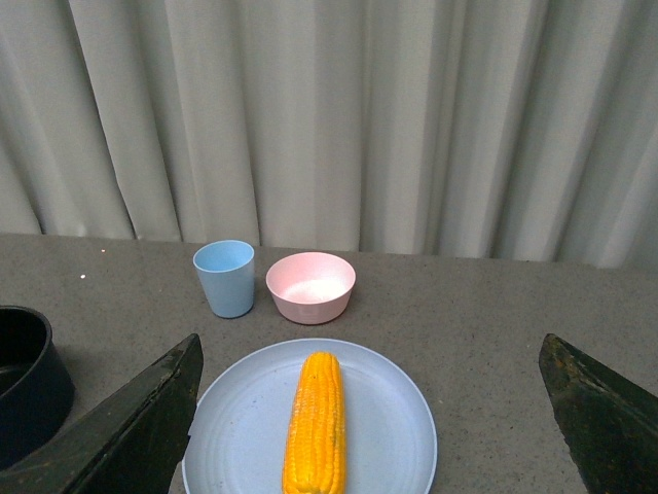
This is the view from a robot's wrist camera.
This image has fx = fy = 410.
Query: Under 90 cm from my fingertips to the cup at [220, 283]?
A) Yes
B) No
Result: A) Yes
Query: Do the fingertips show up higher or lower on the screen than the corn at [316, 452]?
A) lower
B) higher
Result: B) higher
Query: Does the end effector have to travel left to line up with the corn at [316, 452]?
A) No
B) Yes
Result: B) Yes
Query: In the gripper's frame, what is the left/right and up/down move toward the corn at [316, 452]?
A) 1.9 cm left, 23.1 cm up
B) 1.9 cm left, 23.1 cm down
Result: B) 1.9 cm left, 23.1 cm down
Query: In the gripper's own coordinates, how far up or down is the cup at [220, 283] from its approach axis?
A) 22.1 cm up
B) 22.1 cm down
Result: B) 22.1 cm down
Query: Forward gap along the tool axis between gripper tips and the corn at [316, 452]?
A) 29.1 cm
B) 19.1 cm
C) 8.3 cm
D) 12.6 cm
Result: D) 12.6 cm
